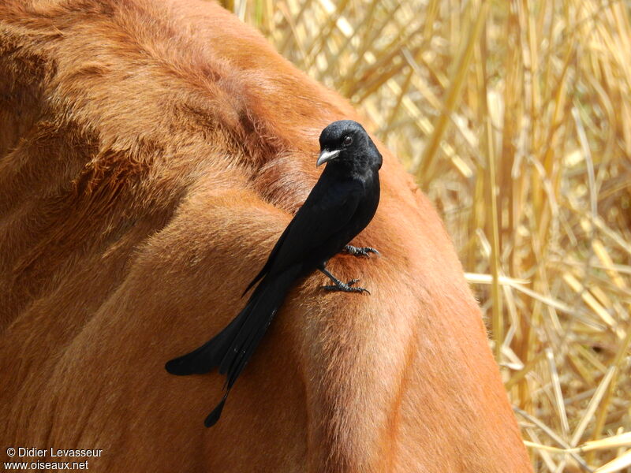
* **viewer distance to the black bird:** 943 mm
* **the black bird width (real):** 78 mm
